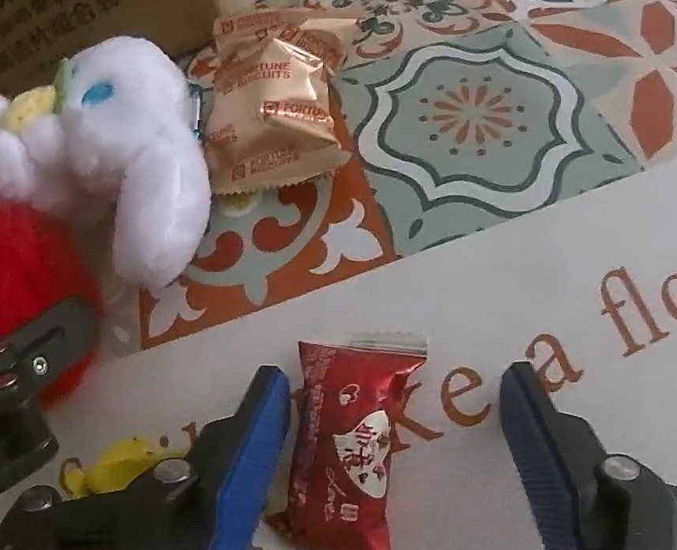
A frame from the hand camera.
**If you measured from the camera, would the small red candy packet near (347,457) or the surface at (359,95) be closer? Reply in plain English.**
It's the small red candy packet near (347,457).

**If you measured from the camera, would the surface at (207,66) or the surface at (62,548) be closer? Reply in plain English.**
It's the surface at (62,548).

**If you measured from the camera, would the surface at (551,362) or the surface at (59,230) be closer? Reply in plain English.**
It's the surface at (551,362).

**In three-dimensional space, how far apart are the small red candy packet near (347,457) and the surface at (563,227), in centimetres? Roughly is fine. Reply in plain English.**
Looks like 10 centimeters.

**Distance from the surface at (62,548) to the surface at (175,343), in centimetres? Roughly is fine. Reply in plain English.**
I'd say 10 centimeters.

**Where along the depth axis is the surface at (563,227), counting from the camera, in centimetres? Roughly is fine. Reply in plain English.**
I'd say 14 centimeters.

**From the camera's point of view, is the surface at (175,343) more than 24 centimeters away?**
no

